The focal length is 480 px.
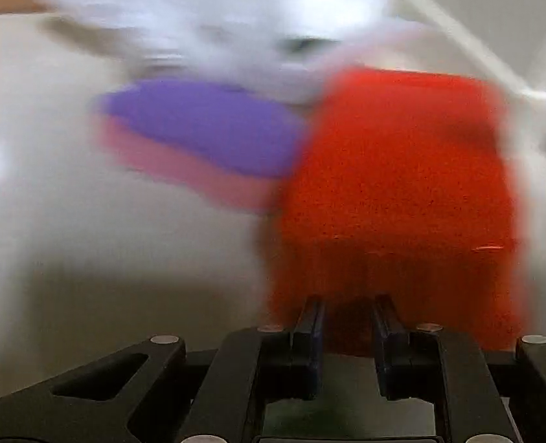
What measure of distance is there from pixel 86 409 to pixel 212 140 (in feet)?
0.595

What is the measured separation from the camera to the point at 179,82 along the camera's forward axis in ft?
0.842

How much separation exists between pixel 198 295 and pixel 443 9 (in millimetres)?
359

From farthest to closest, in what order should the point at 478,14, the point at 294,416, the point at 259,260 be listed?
the point at 478,14 → the point at 259,260 → the point at 294,416

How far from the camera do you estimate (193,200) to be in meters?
0.243

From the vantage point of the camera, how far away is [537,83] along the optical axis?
13.14 inches

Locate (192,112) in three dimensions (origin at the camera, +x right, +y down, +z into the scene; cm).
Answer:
(-4.3, -5.6, 24.5)

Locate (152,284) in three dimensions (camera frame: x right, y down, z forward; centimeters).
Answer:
(-5.3, 2.8, 20.7)

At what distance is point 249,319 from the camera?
209 mm

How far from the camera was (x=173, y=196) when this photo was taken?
244 mm

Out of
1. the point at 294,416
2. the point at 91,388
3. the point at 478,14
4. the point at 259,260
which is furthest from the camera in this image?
the point at 478,14

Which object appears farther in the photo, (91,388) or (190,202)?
(190,202)

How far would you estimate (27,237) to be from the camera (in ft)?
0.662

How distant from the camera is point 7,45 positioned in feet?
0.943

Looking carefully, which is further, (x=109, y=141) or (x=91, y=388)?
(x=109, y=141)

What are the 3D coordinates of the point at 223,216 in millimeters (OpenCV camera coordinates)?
(-25, -3, 245)

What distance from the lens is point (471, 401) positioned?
0.070 m

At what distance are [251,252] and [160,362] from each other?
0.148 m

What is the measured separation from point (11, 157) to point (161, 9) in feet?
0.399

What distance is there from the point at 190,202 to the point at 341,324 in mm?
115

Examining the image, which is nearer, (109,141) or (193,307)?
(193,307)

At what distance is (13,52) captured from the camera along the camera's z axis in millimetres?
285
